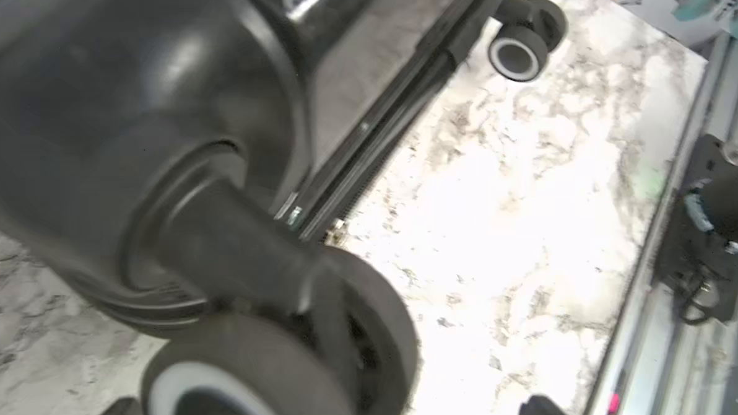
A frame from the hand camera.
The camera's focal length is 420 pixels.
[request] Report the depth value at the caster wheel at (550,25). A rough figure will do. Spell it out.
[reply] Three hundred seventy-two millimetres.
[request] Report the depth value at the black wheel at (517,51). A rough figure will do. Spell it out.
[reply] Three hundred seventy-four millimetres.
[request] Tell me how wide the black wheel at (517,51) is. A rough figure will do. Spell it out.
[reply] Fifty-two millimetres.
